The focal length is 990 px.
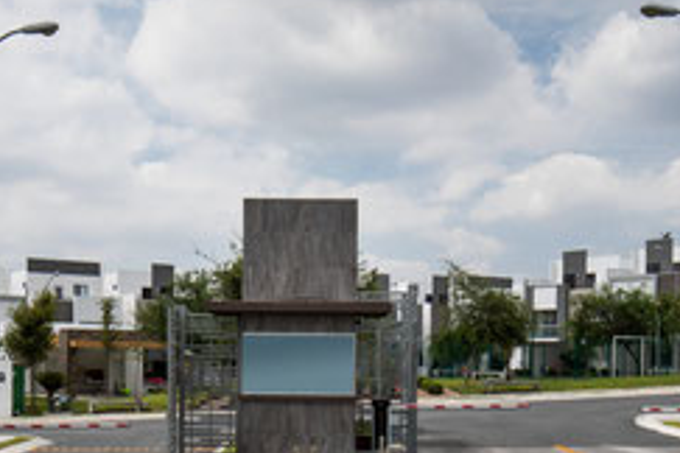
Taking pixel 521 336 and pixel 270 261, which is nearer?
pixel 270 261

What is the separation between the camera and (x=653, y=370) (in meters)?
75.1

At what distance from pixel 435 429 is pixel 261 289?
13.4 m

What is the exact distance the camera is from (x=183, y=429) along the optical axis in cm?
1831

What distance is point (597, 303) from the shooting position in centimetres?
7326

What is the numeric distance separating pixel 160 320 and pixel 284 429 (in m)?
42.2

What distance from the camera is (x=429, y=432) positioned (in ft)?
98.4

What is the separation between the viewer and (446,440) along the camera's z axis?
2717 cm

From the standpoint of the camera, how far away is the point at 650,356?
76.1 meters

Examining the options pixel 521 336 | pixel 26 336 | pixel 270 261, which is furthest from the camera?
pixel 521 336

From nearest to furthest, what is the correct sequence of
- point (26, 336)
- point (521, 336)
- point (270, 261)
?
point (270, 261) < point (26, 336) < point (521, 336)

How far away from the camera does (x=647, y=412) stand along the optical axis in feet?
124

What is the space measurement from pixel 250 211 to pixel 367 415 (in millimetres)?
9695

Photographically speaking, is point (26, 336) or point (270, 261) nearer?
point (270, 261)

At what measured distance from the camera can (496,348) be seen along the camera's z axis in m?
58.0

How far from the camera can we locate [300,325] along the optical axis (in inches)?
749

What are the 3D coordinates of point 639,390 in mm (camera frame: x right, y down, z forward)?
(16918, 9278, 54895)

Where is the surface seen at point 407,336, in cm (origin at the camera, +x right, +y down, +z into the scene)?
(154, 253, 2237)

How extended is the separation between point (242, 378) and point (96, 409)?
27.0 metres

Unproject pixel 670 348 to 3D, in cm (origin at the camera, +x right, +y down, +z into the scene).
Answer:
(2620, 971, 7709)

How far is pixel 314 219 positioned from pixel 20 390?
26180mm

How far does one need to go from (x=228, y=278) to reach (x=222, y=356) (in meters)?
22.7
